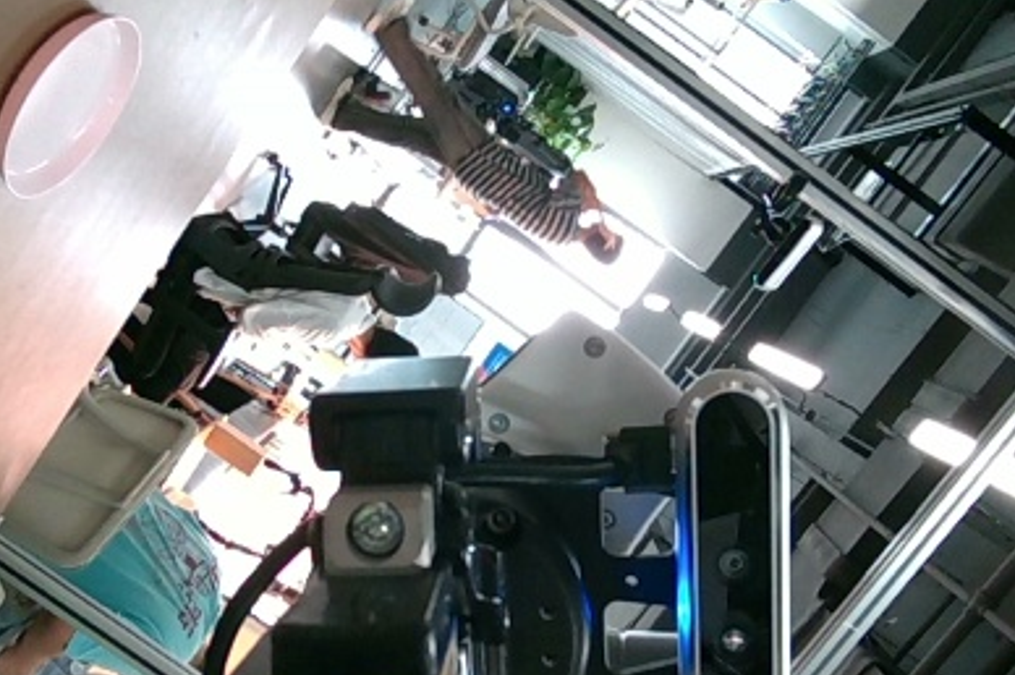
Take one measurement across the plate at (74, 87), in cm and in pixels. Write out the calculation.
True size ≈ 17.1 cm
Edge pixels: (12, 189), (116, 16)
Size in the image = √((116 - 12)² + (189 - 16)²) = 202 px
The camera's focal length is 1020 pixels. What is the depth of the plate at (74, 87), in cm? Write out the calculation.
Distance from the camera = focal length × true size / size in the image = 1020 × 17.1 / 202 = 86.3 cm
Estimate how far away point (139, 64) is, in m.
0.942
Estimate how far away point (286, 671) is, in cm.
13.0
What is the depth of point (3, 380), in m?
1.209
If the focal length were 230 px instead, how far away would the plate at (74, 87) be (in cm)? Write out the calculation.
Distance from the camera = focal length × true size / size in the image = 230 × 17.1 / 202 = 19.5 cm
